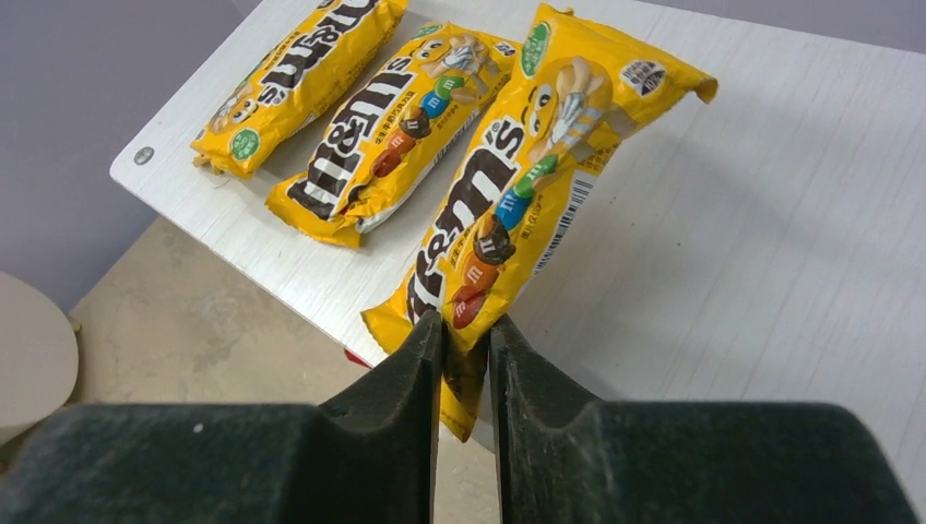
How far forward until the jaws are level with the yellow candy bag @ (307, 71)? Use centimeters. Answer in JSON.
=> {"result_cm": 12.3}
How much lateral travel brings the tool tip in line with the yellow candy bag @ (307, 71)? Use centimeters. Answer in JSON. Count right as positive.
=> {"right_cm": -7.3}
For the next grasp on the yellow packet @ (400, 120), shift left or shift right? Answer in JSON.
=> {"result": "left"}
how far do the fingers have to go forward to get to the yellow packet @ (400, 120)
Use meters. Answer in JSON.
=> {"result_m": 0.080}
